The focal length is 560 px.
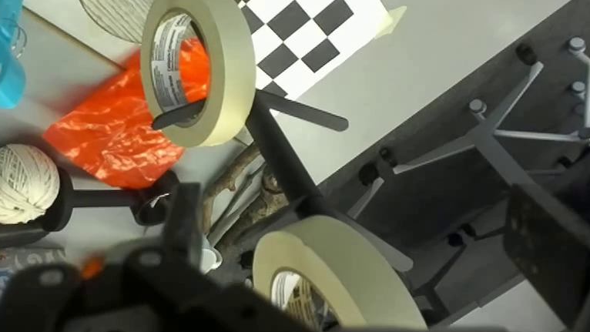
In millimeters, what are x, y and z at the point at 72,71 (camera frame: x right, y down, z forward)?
(-218, -93, 532)

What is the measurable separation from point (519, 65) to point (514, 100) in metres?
0.14

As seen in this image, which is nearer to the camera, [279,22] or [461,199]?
[279,22]

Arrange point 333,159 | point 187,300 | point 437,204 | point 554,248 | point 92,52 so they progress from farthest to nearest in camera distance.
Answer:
point 437,204 → point 333,159 → point 92,52 → point 554,248 → point 187,300

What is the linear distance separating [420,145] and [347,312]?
2.28 m

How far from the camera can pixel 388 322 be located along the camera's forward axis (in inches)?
9.53

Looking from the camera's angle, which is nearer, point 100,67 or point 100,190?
point 100,67

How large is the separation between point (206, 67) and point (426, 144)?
78.39 inches

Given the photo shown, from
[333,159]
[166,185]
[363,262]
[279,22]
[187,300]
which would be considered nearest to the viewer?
[187,300]

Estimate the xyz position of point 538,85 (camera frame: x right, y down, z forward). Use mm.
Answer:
(1019, -346, 2476)

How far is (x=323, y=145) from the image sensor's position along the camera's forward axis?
832 mm

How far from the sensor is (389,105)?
2.723 ft

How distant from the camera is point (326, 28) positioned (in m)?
0.65

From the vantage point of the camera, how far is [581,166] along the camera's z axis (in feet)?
7.57

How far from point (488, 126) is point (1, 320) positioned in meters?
2.28

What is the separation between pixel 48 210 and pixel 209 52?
1.113 feet

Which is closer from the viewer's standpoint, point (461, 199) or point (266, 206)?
point (266, 206)

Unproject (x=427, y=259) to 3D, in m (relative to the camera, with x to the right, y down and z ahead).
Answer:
(0.779, 0.556, 3.510)

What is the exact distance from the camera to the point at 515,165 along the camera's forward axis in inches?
85.87

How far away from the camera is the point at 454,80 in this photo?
0.85 metres

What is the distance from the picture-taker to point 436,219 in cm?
317.0

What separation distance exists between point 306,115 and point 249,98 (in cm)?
6.2

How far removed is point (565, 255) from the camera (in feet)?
0.45
